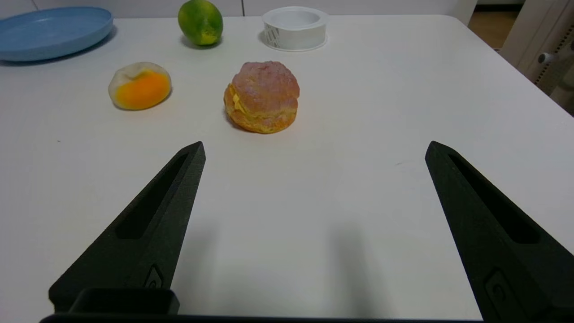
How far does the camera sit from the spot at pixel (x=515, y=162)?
26.4cm.
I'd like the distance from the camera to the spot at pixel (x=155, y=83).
33.1cm.
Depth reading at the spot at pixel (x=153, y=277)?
7.4cm.
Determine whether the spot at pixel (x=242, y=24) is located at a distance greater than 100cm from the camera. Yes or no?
No.
